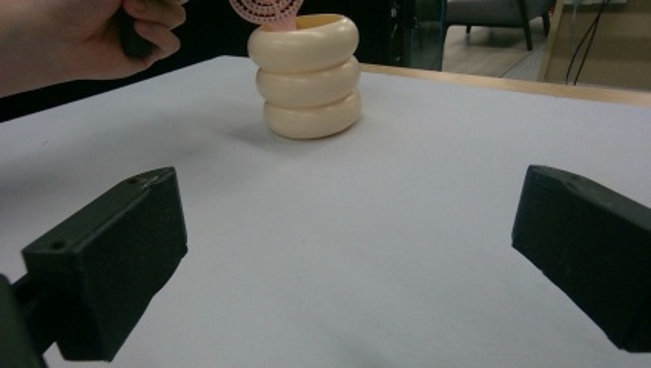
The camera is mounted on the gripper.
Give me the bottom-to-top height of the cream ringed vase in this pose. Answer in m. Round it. Its top is 0.10 m up.
